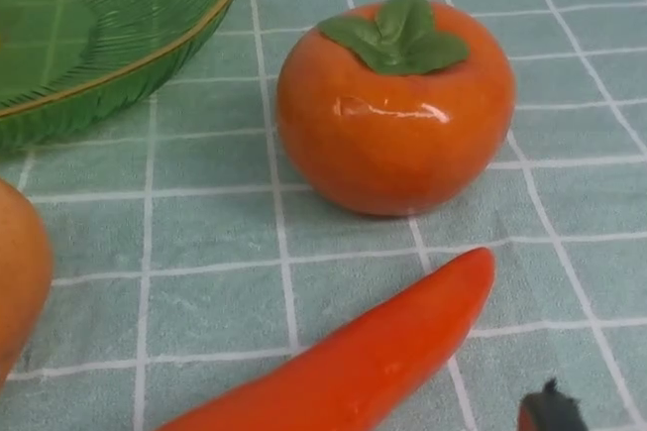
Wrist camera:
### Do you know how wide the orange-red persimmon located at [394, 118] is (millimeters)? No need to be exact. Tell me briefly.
Best guess: 83 millimetres.

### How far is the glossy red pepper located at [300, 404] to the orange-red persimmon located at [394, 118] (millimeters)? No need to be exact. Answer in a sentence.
They're about 102 millimetres apart.

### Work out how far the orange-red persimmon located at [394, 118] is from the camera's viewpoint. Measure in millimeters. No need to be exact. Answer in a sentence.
It's about 287 millimetres away.

